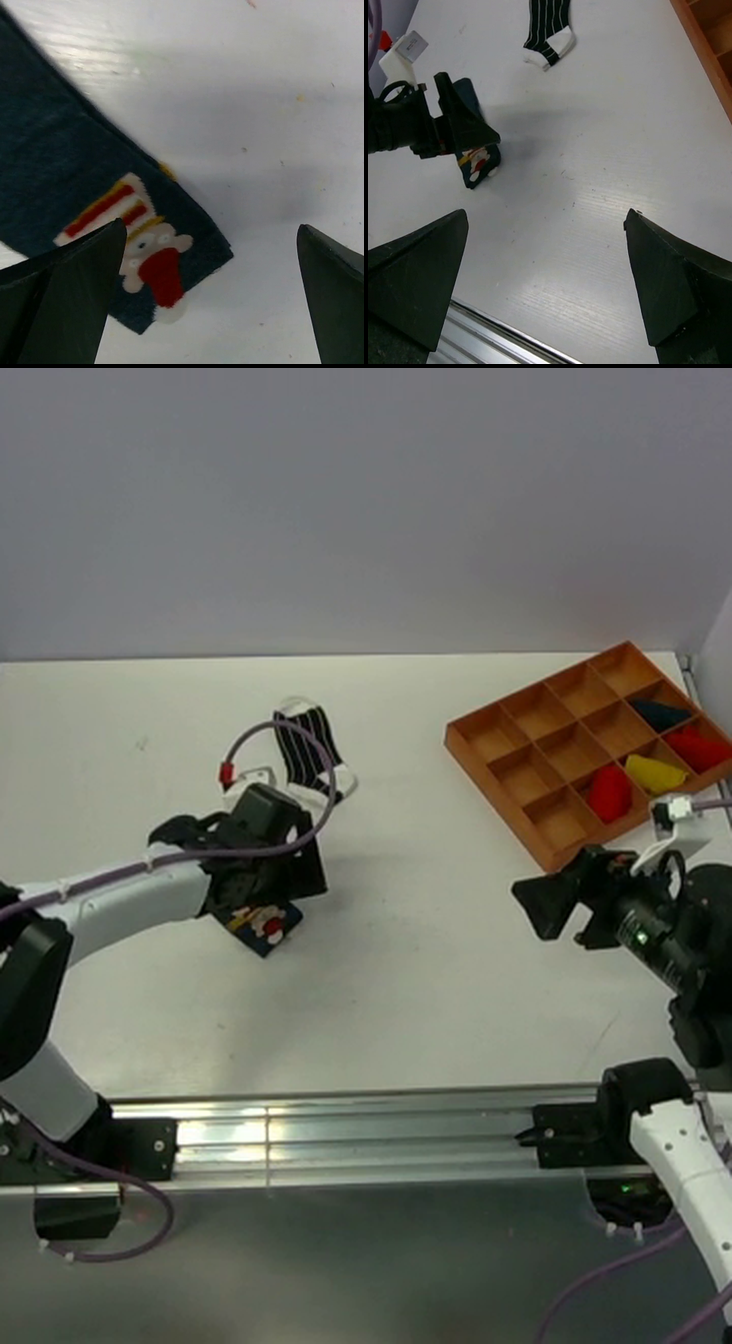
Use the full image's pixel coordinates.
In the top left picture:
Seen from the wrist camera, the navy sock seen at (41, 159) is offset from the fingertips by 0.082 meters left.
